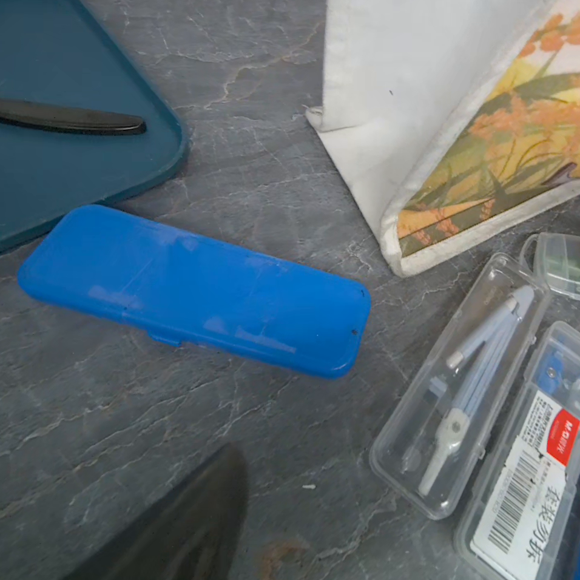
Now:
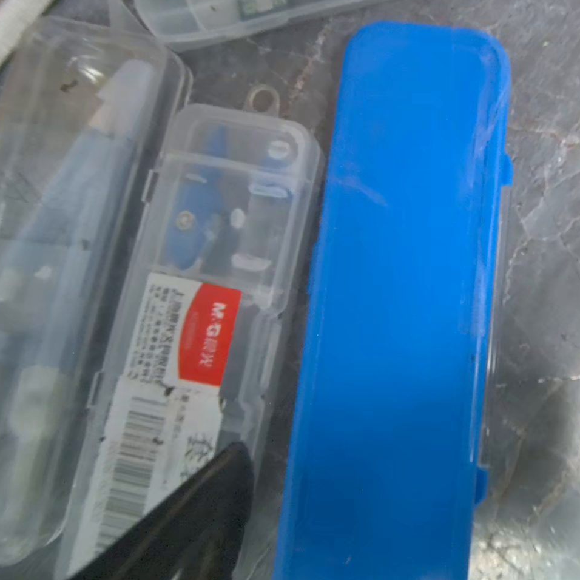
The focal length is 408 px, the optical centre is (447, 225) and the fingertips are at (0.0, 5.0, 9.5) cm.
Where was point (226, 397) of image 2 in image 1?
[567, 474]
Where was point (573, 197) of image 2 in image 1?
out of view
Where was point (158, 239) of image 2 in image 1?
[538, 374]
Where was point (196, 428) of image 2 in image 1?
[552, 483]
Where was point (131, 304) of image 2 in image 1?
[524, 400]
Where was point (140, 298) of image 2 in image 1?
[531, 400]
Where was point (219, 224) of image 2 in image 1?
[569, 382]
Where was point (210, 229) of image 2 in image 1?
[566, 382]
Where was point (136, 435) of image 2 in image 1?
[522, 472]
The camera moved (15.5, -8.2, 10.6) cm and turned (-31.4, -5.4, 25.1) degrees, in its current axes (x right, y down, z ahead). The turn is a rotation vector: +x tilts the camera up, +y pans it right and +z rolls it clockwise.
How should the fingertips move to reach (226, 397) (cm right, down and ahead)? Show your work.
In image 1: (567, 474)
Lens distortion: small
With the camera's turn undone = (567, 474) rotated by (31.4, 5.4, -25.1) degrees = (634, 162)
Parallax in x = 634 − 226 = 408 px
Pixels from centre = 634 − 447 = 187 px
Depth = (focal length × move right − pixels from centre × move ahead) / parallax = (408 × 15.5 − 187 × 10.6) / 408 = (6324 − 1982.2) / 408 = 4341.8 / 408 = 10.6 cm
Right of the camera ≈ -5.7 cm
Down from the camera ≈ 4.2 cm
Offset = (right, down, depth) − fingertips = (-5.7, 4.2, 10.6) − (0.0, 5.0, 9.5) = (-5.7, -0.8, 1.1) cm
If I closed now, would that point be between the fingertips? no
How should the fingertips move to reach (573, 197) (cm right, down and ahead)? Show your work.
In image 1: out of view, so can't triangulate
Depth ≈ 13.2 cm
Right of the camera = (x − centre x) × depth / focal length = (573 − 447) × 13.2 / 408 = 4.1 cm
Down from the camera = (y − centre y) × depth / focal length = (197 − 225) × 13.2 / 408 = -0.9 cm
Offset = (right, down, depth) − fingertips = (4.1, -0.9, 13.2) − (0.0, 5.0, 9.5) = (4.1, -5.9, 3.7) cm
If I closed now, would that point be between the fingertips? no
